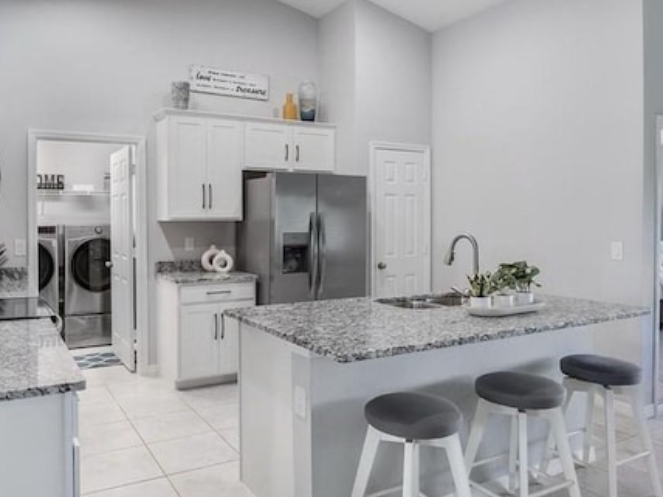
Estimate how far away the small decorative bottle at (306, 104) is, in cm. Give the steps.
Endpoints: (307, 80), (307, 121)
Physical span ≈ 35.6 cm
Span in pixels = 121 - 80 = 41 px
Focal length ≈ 560 px
Depth = focal length * physical span / span in pixels = 560 * 35.6 / 41 = 486.2 cm
